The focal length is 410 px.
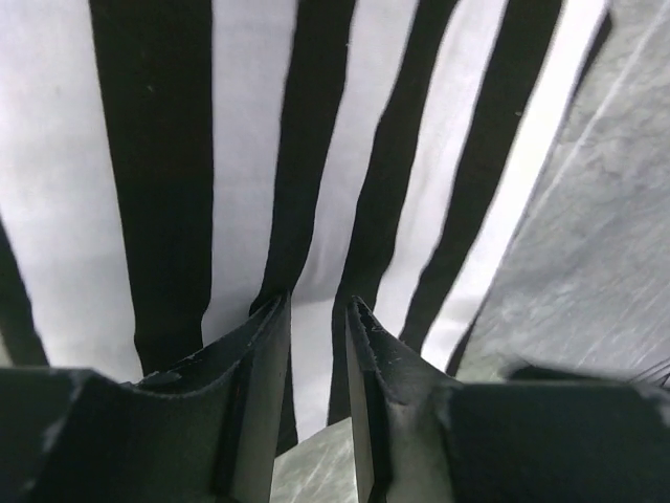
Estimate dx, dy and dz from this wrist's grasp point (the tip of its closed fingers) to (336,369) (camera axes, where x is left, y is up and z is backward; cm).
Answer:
(-0.7, -4.0, -5.5)

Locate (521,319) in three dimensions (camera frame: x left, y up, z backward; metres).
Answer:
(-0.130, -0.045, -0.281)

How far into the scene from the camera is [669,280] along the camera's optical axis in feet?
1.28

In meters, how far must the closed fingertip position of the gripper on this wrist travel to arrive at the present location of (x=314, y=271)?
0.02

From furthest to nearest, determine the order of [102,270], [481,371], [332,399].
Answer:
[481,371]
[332,399]
[102,270]

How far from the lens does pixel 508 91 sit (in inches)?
6.78

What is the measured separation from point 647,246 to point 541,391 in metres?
0.37

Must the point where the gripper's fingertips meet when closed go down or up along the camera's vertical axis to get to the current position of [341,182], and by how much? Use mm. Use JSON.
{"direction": "up", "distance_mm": 44}

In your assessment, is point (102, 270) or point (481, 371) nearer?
point (102, 270)

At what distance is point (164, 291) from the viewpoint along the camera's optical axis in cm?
13.4

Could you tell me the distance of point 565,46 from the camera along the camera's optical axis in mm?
172

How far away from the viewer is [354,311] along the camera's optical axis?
0.407ft

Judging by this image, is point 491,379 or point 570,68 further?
point 491,379

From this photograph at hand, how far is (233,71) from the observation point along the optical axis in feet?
0.37

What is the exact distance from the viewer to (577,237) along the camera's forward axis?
261mm

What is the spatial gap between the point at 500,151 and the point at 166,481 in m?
0.19

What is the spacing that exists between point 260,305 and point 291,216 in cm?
3.7

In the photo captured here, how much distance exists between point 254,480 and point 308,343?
0.09 metres

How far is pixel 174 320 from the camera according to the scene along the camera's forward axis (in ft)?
0.46

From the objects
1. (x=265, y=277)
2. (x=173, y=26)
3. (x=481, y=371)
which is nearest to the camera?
(x=173, y=26)

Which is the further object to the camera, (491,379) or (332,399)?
(491,379)

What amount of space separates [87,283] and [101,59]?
0.06 metres

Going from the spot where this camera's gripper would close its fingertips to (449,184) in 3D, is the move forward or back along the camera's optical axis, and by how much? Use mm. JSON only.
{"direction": "forward", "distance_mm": 32}

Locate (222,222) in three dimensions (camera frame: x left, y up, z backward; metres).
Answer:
(0.036, 0.010, -0.133)

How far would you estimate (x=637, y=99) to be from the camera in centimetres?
21.5

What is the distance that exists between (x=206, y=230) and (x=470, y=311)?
0.571 feet

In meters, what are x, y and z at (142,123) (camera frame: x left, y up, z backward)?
(0.050, 0.034, -0.107)
